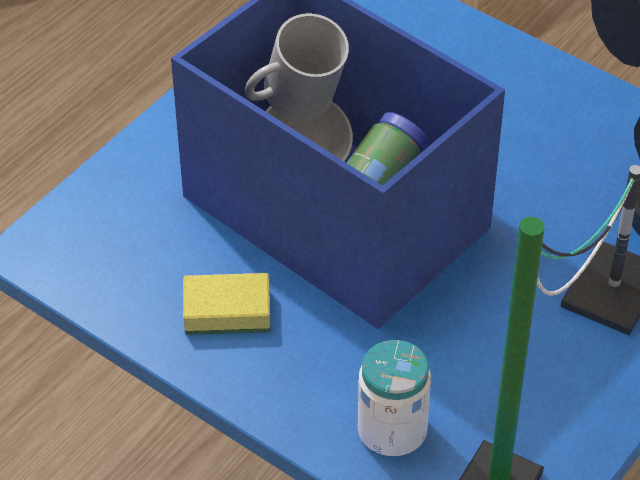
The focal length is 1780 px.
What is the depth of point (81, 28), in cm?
353.8
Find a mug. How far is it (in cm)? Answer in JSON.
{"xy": [306, 53], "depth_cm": 202.1}
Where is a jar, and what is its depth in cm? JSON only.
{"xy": [393, 398], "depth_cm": 176.1}
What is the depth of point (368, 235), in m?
1.849
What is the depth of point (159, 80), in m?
3.438
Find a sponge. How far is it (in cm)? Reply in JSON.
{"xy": [226, 304], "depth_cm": 193.2}
